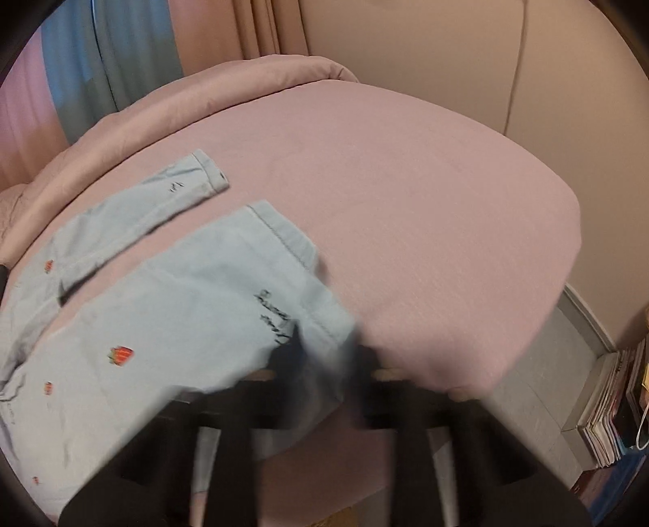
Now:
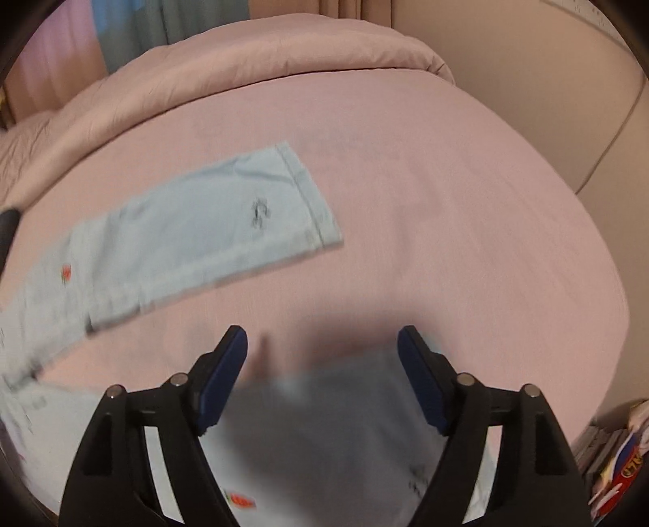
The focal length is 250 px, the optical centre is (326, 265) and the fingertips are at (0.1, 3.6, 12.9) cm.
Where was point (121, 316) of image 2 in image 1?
[84, 276]
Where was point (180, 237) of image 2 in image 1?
[126, 217]
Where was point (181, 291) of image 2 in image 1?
[124, 246]
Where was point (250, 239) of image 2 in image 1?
[167, 198]
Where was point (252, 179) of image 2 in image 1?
[175, 176]
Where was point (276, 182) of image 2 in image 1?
[191, 172]
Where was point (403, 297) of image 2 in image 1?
[264, 197]
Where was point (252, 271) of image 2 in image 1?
[169, 217]
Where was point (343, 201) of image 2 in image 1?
[232, 166]
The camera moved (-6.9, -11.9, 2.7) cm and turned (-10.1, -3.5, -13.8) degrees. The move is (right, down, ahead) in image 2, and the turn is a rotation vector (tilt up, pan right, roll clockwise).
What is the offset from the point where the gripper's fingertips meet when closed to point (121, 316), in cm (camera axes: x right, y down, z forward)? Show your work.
Same point in image 1: (84, 276)
Lens distortion: too large to triangulate
Depth by eye ≈ 14.7 cm
Right of the camera ≈ -16.6 cm
Down from the camera ≈ 4.1 cm
From the fingertips = (right, down, depth) - fingertips = (-16.6, 4.1, 14.7) - (0.1, 3.6, 12.9) = (-16.7, 0.5, 1.8) cm
Is that point where the fingertips would close? no
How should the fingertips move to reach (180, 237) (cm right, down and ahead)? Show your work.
Same point in image 1: (126, 217)
Lens distortion: too large to triangulate
Depth by eye ≈ 18.6 cm
Right of the camera ≈ -12.4 cm
Down from the camera ≈ -2.4 cm
From the fingertips = (right, down, depth) - fingertips = (-12.4, -2.4, 18.6) - (0.1, 3.6, 12.9) = (-12.5, -6.0, 5.7) cm
Is that point where the fingertips would close? no
